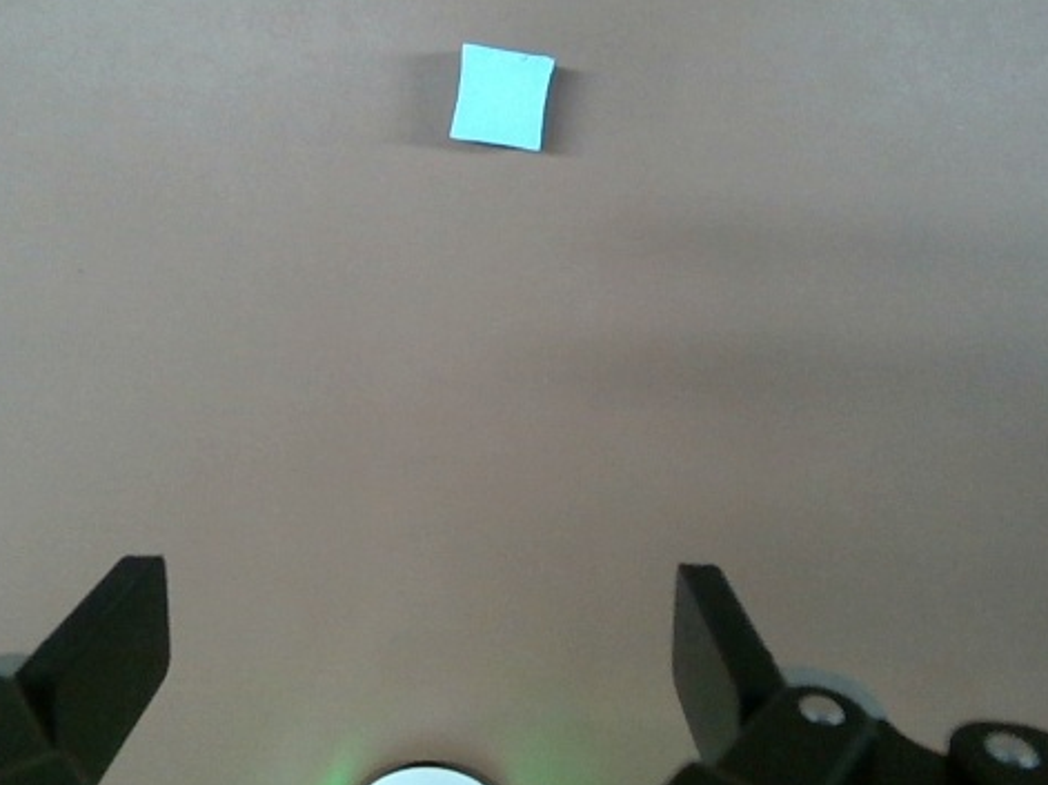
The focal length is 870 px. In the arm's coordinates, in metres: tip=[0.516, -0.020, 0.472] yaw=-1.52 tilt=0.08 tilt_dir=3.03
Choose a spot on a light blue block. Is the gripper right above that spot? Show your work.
Light blue block: at (501, 101)
Spot straight below the gripper: (470, 270)
Offset right in the image ≈ 0.023 m
Offset up in the image ≈ 0.115 m
Image right, in the arm's axes = (cos(yaw), sin(yaw)) = (cos(-1.52), sin(-1.52)) = (0.051, -0.999)
Image up, in the arm's axes = (-sin(yaw), cos(yaw)) = (0.999, 0.051)
Move = offset right × image right + offset up × image up = 0.023 × (0.051, -0.999) + 0.115 × (0.999, 0.051) = (0.116, -0.017) m
Target = tip + move = (0.516, -0.020) + (0.116, -0.017) = (0.632, -0.037) m
Distance to move = √(0.116² + (-0.017)²) = 0.117 m
Lined up (within 0.02 m)? 0.117 ≥ 0.02, so no
